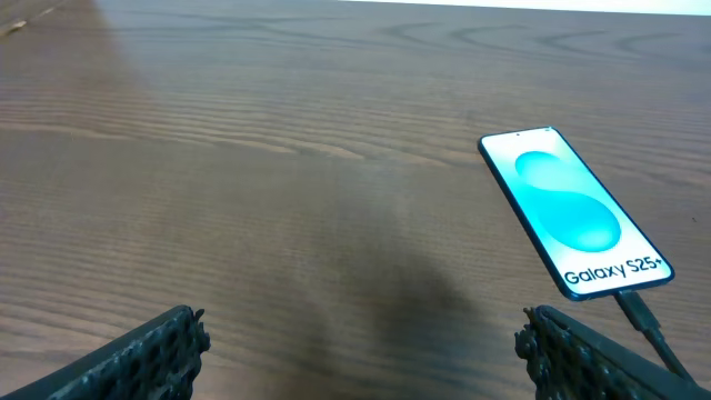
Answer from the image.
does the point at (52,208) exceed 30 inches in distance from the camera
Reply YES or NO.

NO

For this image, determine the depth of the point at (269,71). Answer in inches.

approx. 16.3 inches

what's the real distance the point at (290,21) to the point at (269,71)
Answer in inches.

approx. 5.2 inches

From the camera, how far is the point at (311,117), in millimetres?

approx. 355 millimetres

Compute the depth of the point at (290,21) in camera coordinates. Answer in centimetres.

approx. 50.0 centimetres

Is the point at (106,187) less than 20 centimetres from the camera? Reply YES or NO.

NO

